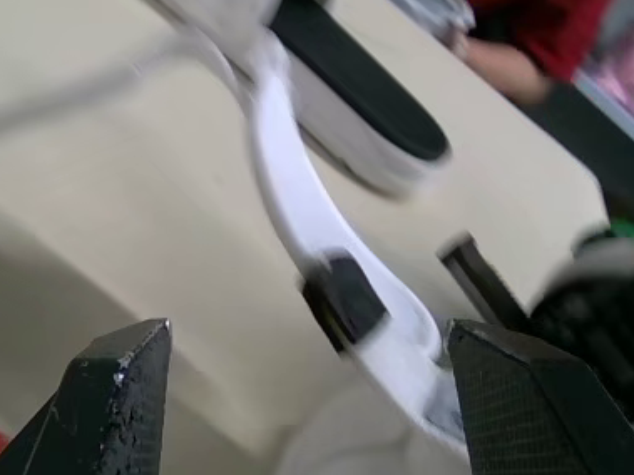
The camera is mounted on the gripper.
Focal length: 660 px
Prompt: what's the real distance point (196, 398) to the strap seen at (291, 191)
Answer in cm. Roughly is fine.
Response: 7cm.

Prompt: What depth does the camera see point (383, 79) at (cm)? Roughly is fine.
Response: 37cm.

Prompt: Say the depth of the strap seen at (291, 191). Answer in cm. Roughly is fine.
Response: 13cm.

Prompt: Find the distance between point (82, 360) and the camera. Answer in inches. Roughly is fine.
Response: 3in.

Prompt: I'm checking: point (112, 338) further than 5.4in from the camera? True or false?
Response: False.

